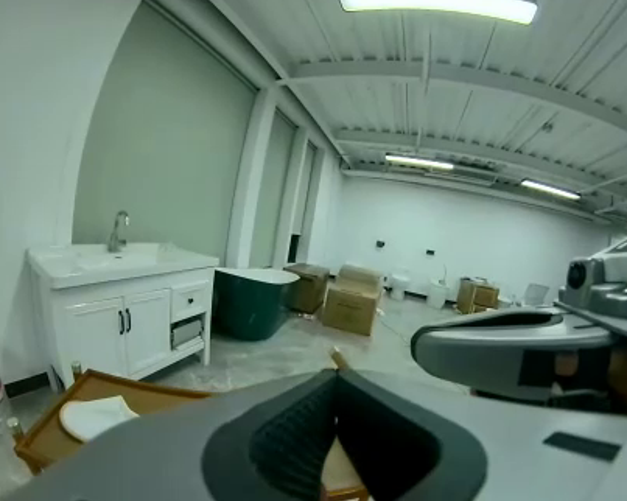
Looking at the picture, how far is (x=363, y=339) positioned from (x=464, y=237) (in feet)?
10.371

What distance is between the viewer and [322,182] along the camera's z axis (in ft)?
13.223

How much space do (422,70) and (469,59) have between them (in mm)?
455

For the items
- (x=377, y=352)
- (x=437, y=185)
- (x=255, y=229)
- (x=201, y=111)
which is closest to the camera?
(x=201, y=111)

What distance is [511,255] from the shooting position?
3658 mm

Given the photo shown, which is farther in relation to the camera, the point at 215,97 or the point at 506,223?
the point at 506,223

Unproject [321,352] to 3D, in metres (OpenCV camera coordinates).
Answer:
(0.063, 0.917, 2.000)

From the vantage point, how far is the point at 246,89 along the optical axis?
7.106 ft

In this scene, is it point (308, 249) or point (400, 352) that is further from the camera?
point (308, 249)

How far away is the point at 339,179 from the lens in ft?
15.509

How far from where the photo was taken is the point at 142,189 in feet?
4.748

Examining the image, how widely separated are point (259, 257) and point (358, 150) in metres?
2.805

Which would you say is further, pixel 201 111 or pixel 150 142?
pixel 201 111

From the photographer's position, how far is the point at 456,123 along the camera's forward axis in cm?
254.9

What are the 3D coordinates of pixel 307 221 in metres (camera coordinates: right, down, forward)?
(-0.110, -0.497, 4.011)

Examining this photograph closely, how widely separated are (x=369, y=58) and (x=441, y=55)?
0.687m

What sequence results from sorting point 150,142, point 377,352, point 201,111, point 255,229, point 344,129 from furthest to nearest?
point 344,129 > point 255,229 > point 377,352 > point 201,111 > point 150,142

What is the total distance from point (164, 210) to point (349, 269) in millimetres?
2154

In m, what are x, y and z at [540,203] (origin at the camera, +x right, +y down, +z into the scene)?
(4.215, -0.913, 3.217)

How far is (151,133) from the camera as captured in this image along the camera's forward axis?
4.589ft

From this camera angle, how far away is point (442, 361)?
0.105 meters

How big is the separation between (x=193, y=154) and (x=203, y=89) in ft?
1.886

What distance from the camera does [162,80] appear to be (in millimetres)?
1332
